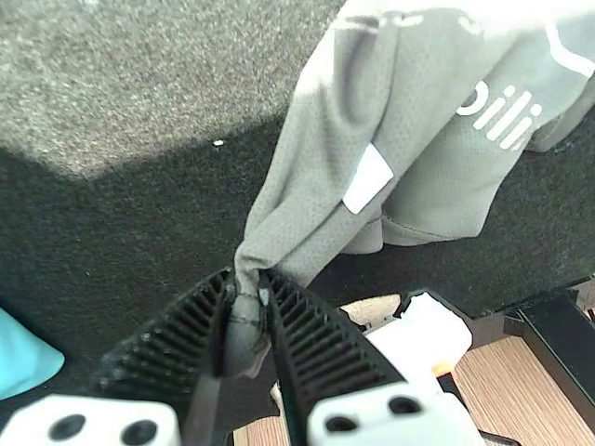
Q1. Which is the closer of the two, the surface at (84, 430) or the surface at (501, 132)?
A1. the surface at (84, 430)

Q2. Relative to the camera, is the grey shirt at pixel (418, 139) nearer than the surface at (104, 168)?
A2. yes

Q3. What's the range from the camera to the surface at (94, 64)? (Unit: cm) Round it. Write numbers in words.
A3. fifteen centimetres

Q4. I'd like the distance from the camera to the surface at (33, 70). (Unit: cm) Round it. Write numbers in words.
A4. fifteen centimetres

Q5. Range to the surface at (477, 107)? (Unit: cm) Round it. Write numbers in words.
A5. fifteen centimetres

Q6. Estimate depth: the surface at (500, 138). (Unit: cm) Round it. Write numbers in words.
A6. fifteen centimetres

